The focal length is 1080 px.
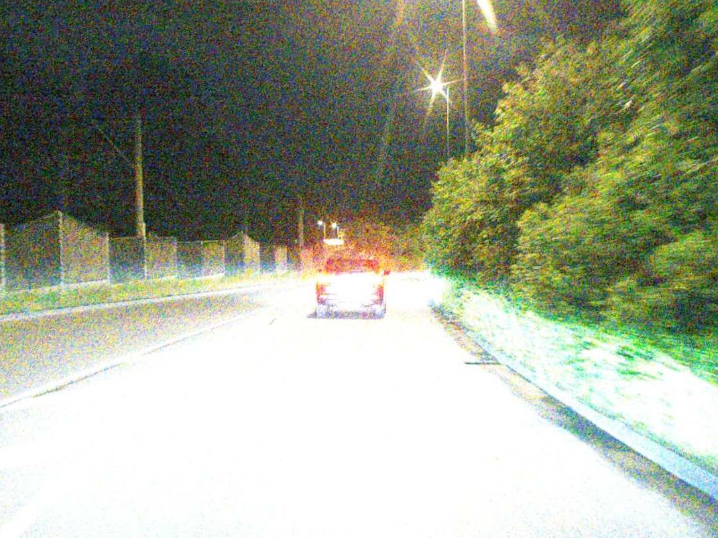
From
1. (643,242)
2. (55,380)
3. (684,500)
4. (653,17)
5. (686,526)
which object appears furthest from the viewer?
(55,380)

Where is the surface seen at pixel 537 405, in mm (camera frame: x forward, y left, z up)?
(11845, -1944, -1409)

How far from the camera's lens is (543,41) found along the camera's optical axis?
20761mm

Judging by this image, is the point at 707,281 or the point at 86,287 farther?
the point at 86,287

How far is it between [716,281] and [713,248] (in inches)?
26.8

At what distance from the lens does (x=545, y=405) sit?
11896 mm

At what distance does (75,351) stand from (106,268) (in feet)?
57.9

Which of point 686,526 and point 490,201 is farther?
point 490,201

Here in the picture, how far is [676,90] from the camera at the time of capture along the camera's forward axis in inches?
424

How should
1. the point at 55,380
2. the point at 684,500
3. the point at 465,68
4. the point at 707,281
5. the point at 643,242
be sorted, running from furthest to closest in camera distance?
1. the point at 465,68
2. the point at 55,380
3. the point at 643,242
4. the point at 707,281
5. the point at 684,500

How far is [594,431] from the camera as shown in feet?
32.6

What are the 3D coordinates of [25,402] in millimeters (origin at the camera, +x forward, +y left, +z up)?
(11820, 3653, -1396)

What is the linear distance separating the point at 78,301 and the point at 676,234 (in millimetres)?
23456

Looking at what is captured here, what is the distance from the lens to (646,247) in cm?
1110

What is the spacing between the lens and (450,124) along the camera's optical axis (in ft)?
212

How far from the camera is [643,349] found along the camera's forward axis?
10118mm

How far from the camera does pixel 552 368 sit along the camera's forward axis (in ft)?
41.5

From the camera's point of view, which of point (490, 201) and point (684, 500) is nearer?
point (684, 500)

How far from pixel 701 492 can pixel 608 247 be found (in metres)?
4.06

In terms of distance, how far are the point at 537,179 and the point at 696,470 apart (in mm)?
12565

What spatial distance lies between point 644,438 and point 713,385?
2.33 feet

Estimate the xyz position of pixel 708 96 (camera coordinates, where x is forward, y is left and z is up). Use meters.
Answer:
(10.47, -3.37, 1.59)

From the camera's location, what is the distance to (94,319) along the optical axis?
90.9 feet
